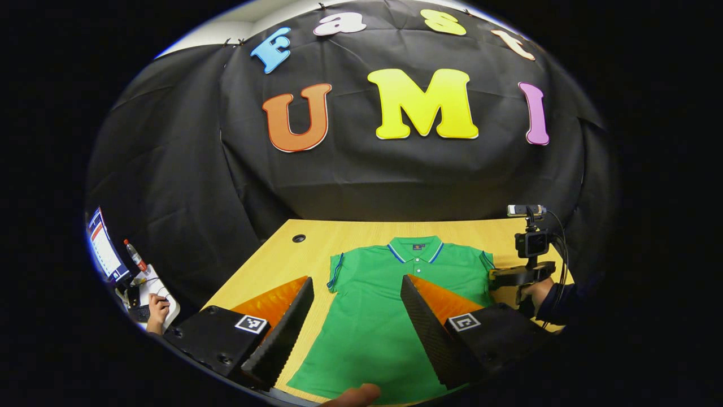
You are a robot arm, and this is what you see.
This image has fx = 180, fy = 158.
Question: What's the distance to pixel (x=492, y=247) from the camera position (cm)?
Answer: 43 cm

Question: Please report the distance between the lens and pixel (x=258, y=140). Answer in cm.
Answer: 61 cm

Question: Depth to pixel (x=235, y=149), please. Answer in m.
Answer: 0.60 m

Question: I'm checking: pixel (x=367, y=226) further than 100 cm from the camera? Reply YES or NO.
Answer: NO

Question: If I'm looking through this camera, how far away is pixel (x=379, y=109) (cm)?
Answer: 51 cm

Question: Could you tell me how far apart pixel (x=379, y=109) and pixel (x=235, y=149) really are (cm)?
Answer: 60 cm

